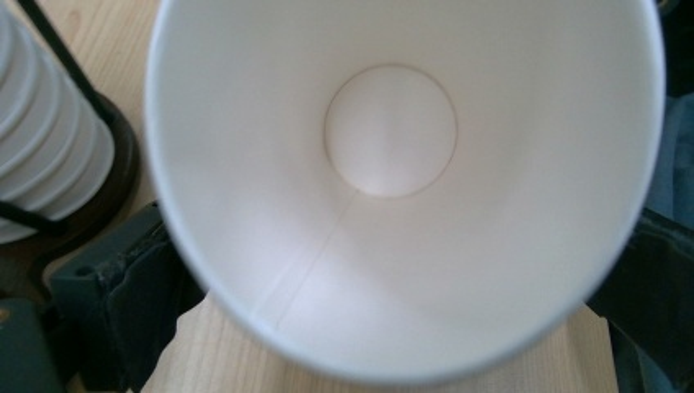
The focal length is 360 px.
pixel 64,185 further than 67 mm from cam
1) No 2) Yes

2) Yes

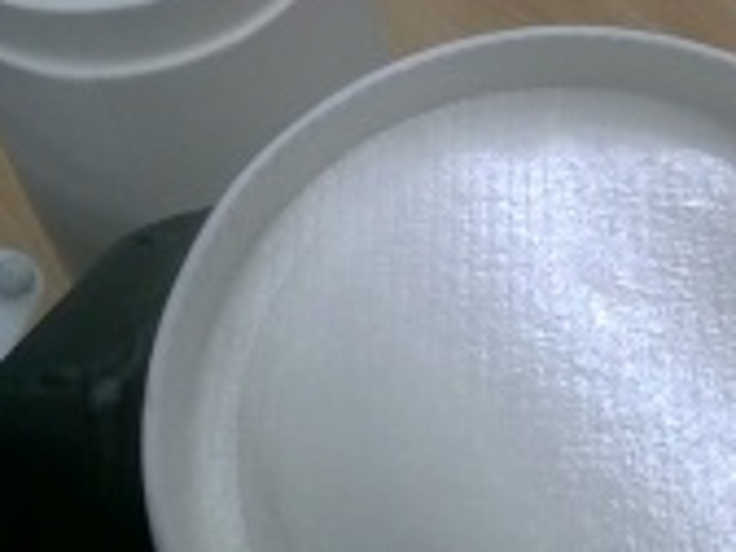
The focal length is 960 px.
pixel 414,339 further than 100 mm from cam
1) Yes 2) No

2) No

